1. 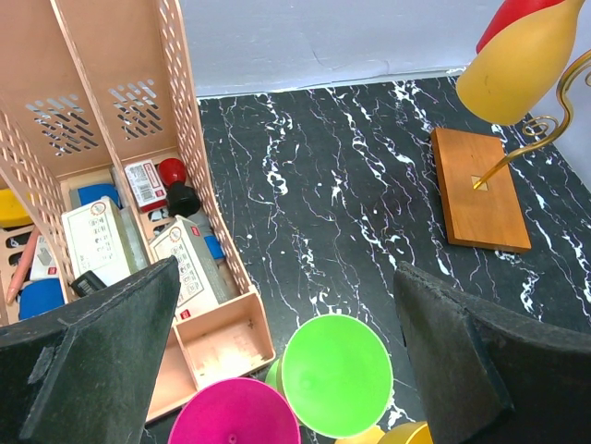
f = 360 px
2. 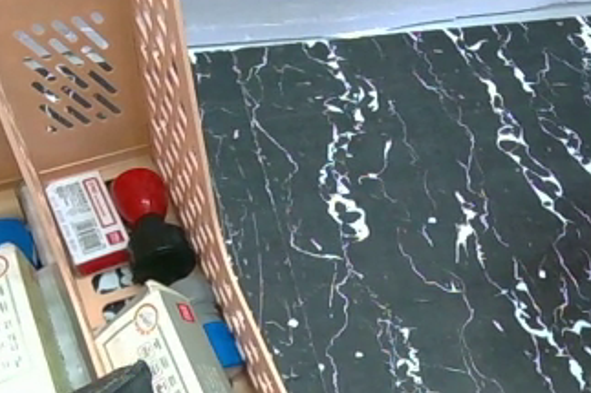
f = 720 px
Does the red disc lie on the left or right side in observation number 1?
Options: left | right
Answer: left
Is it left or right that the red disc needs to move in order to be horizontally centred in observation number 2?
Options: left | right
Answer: right
